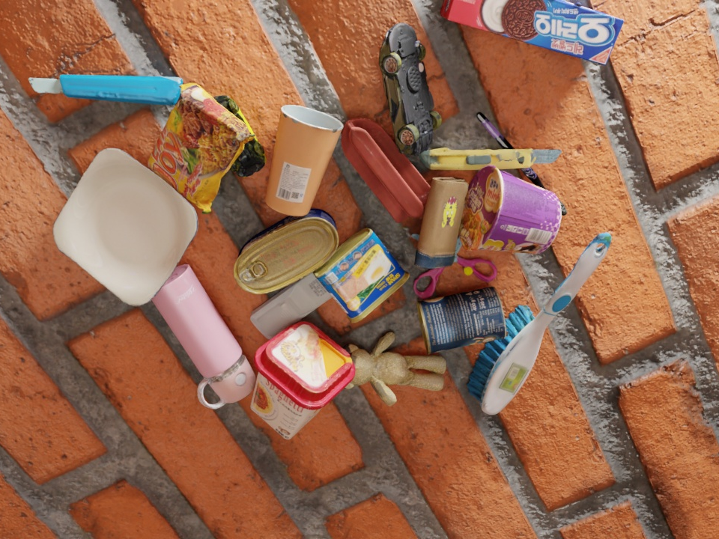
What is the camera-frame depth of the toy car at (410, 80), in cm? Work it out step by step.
Edge pixels: (396, 23), (422, 152)
Physical size across the line of sight: about 15.9 cm
Size in the image = sqrt((422 - 396)^2 + (152 - 23)^2) = 132 px
Focal length: about 690 px
Depth = focal length * physical size / size in the image = 690 * 15.9 / 132 = 83.1 cm
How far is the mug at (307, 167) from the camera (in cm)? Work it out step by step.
Edge pixels: (313, 108), (292, 216)
Physical size across the line of sight: about 13.6 cm
Size in the image = sqrt((313 - 292)^2 + (216 - 108)^2) = 110 px
Depth = focal length * physical size / size in the image = 690 * 13.6 / 110 = 85.3 cm
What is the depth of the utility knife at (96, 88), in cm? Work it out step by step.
Edge pixels: (31, 86), (180, 91)
Physical size across the line of sight: about 18.1 cm
Size in the image = sqrt((180 - 31)^2 + (91 - 86)^2) = 149 px
Depth = focal length * physical size / size in the image = 690 * 18.1 / 149 = 83.8 cm
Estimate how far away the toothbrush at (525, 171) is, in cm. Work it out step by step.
Edge pixels: (476, 112), (565, 214)
Physical size across the line of sight: about 17.8 cm
Size in the image = sqrt((565 - 476)^2 + (214 - 112)^2) = 135 px
Depth = focal length * physical size / size in the image = 690 * 17.8 / 135 = 91.0 cm
